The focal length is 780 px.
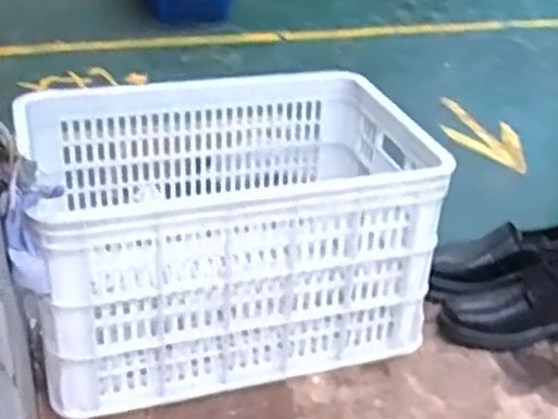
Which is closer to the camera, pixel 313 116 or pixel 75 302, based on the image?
pixel 75 302

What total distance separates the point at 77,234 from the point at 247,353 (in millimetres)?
289

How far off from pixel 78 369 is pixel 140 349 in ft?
0.245

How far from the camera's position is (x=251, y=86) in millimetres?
1180

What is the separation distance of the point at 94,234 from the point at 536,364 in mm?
636

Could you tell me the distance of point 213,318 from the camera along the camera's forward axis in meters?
0.969

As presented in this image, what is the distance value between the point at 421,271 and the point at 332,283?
125 mm

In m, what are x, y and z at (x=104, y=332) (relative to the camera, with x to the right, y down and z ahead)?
(-0.200, 0.141, 0.910)

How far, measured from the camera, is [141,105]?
1132 millimetres

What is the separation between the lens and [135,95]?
1.120 m

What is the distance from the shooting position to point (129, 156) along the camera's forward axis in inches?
45.47

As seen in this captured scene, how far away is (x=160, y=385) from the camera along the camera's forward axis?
98.9cm

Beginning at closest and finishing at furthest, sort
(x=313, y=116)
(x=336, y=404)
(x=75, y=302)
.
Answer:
1. (x=75, y=302)
2. (x=336, y=404)
3. (x=313, y=116)

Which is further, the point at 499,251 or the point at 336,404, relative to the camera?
the point at 499,251

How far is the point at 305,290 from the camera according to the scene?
99.3 cm

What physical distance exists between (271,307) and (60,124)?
0.388m

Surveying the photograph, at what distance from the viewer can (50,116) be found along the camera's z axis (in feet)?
3.522

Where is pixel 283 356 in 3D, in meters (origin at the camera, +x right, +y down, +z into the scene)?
(0.006, 0.193, 1.032)

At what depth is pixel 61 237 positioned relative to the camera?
2.769 ft

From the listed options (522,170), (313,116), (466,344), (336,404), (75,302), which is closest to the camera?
(75,302)

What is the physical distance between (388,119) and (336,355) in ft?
1.126

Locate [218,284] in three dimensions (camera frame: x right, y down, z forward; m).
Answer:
(-0.073, 0.090, 0.947)

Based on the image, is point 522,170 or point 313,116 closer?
point 313,116
